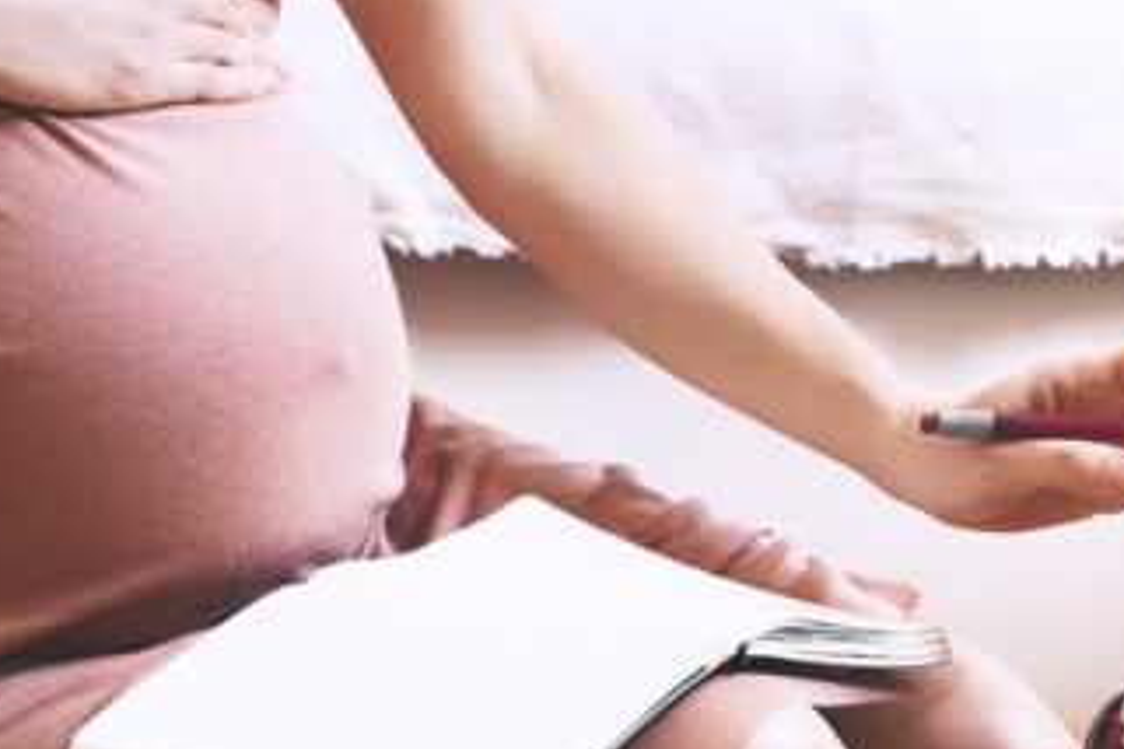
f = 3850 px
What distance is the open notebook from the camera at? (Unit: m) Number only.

1.44

